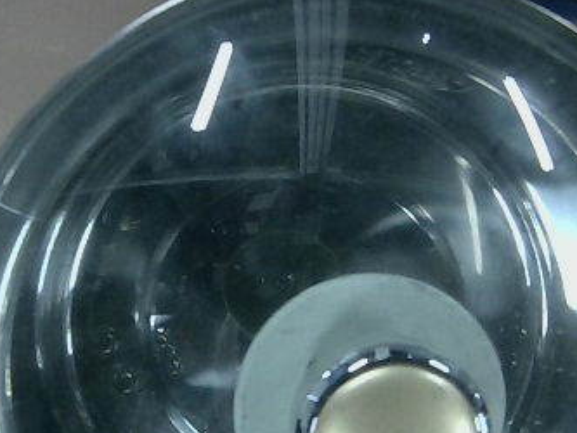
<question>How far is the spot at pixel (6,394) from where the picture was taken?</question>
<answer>238 mm</answer>
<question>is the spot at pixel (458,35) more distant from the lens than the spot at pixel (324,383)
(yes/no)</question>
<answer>yes</answer>
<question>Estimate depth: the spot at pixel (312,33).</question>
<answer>248 mm</answer>
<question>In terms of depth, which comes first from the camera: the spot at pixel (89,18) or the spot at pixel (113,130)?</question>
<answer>the spot at pixel (113,130)</answer>
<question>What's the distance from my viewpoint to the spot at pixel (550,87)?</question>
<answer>249 mm</answer>
